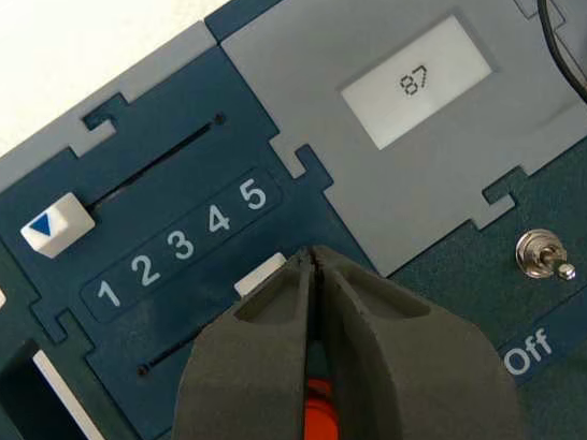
Input: In the real world, how long is the small display seen at (411, 86)? Report lengths in m. Format: JSON
Output: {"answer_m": 0.048}
Input: Please work out how wide the small display seen at (411, 86) is. Report lengths in m. Format: JSON
Output: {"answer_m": 0.024}
